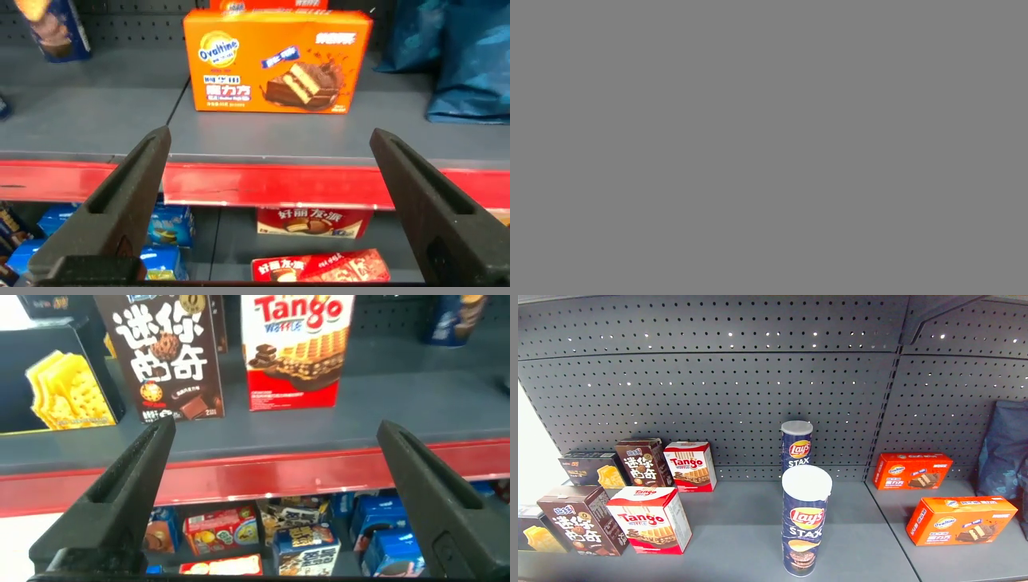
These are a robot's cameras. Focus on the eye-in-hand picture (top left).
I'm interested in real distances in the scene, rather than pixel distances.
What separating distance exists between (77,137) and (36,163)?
45 millimetres

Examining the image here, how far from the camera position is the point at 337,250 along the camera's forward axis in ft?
2.141

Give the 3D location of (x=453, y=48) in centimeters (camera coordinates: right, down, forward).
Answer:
(24.7, -11.6, 31.8)

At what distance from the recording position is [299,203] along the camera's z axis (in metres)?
0.270

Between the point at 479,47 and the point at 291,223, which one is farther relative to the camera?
the point at 291,223

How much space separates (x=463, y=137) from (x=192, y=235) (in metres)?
0.576

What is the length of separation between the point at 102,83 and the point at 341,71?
33.6 cm

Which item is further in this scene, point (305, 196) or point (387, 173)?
point (305, 196)

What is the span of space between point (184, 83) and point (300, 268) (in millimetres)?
401

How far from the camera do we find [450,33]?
0.330 metres

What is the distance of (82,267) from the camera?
5.9 cm

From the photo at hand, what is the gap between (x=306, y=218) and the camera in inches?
25.45

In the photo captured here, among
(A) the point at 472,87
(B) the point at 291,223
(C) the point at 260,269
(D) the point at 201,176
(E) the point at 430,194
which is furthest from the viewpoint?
(B) the point at 291,223

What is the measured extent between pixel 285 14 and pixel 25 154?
30.4 cm

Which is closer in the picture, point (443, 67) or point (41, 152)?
point (41, 152)

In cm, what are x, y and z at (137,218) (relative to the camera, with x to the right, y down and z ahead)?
(-3.9, 2.5, 8.6)

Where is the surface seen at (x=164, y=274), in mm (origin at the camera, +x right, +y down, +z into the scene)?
(-167, 249, 488)

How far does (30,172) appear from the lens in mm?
261

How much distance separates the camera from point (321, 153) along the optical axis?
0.264 metres

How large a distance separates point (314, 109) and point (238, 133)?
10.1 centimetres

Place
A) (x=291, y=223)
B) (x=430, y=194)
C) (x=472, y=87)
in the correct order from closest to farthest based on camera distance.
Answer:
(x=430, y=194)
(x=472, y=87)
(x=291, y=223)

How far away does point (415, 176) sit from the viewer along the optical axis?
0.298 feet

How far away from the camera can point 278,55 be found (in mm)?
284
